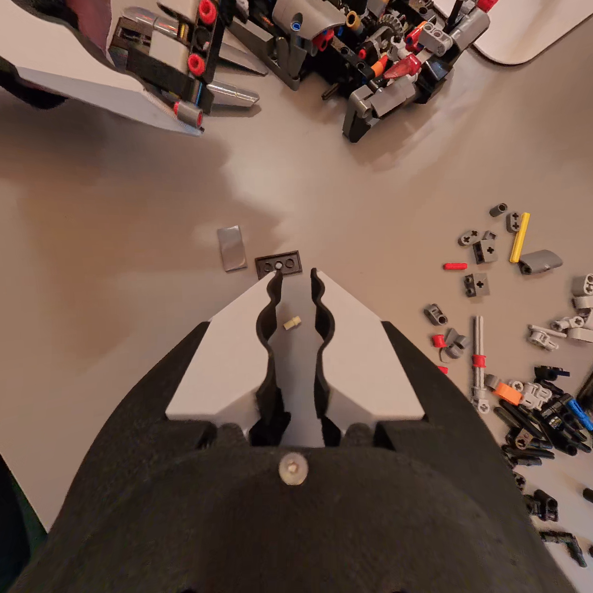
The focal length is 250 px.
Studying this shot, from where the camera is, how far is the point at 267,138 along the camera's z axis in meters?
0.20

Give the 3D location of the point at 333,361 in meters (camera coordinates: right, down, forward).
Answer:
(0.012, 0.020, 0.078)

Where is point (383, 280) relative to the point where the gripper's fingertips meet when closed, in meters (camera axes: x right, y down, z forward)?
(0.062, 0.003, 0.028)

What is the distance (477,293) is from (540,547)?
0.522ft

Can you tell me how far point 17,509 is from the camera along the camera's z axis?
0.20 meters

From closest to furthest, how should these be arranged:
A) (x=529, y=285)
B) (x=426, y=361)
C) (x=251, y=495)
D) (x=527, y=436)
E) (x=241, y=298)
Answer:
1. (x=251, y=495)
2. (x=426, y=361)
3. (x=241, y=298)
4. (x=527, y=436)
5. (x=529, y=285)

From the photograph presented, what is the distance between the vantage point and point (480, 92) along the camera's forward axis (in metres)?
0.20

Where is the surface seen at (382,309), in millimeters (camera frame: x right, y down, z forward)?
(61, 10, 177)

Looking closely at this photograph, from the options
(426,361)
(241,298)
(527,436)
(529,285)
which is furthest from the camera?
(529,285)

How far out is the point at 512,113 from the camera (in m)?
0.20

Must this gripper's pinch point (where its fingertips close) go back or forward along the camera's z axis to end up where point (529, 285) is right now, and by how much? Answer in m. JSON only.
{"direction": "forward", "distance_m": 0.028}

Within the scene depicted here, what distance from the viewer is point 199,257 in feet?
0.59

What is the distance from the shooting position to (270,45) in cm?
19.1

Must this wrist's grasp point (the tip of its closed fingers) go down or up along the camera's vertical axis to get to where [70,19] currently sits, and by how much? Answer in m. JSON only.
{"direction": "up", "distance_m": 0.113}

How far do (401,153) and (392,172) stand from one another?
18 millimetres

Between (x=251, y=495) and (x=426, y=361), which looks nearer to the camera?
(x=251, y=495)

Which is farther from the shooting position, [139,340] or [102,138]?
[102,138]

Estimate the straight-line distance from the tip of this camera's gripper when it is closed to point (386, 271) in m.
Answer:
0.07

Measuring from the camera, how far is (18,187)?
0.19m

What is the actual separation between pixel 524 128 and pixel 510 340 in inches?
6.66

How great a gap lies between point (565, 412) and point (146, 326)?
0.929 ft

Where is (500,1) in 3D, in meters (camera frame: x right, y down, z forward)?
(0.173, -0.249, 0.210)

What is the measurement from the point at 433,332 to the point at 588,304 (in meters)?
0.11

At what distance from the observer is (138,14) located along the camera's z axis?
0.18 metres

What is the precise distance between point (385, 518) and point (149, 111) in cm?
15.5

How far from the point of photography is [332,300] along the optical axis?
0.11 m
